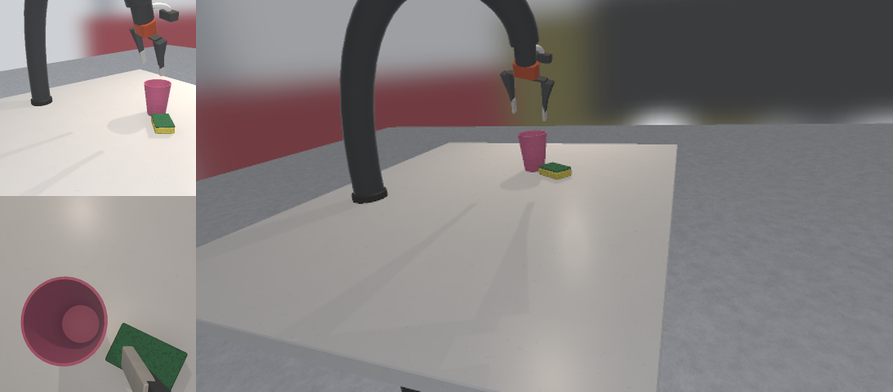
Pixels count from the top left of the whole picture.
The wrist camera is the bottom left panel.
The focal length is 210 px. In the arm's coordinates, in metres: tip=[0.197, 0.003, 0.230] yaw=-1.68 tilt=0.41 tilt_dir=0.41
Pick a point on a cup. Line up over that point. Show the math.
Cup: at (64, 321)
Going straight down, the gripper lands at: (85, 343)
Error right in the image ≈ -0.036 m
Error up in the image ≈ 0.031 m
Image right, in the arm's axes = (cos(yaw), sin(yaw)) = (cos(-1.68), sin(-1.68)) = (-0.109, -0.994)
Image up, in the arm's axes = (-sin(yaw), cos(yaw)) = (0.994, -0.109)
Move = error right × image right + error up × image up = -0.036 × (-0.109, -0.994) + 0.031 × (0.994, -0.109) = (0.035, 0.032) m
Target = tip + move = (0.197, 0.003) + (0.035, 0.032) = (0.232, 0.035) m
Distance to move = √(0.035² + 0.032²) = 0.047 m
Lined up already (within 0.02 m)? 0.047 ≥ 0.02, so no
